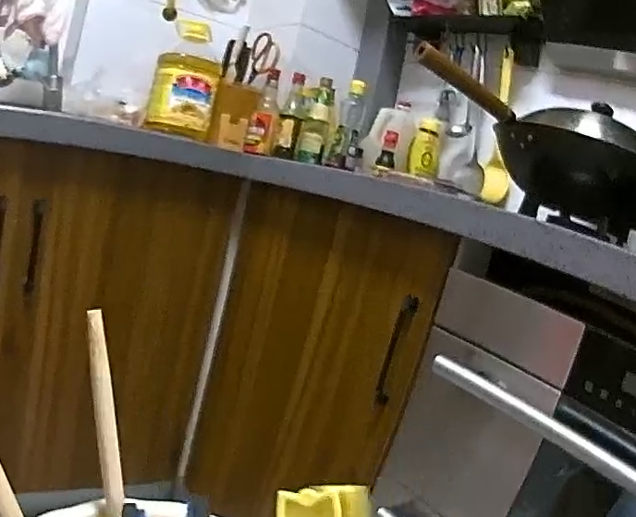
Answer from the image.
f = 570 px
Find the oven and give the pixel. -> (x=585, y=436)
distance from camera to the spot at pixel (x=605, y=341) (m)? -> 0.545
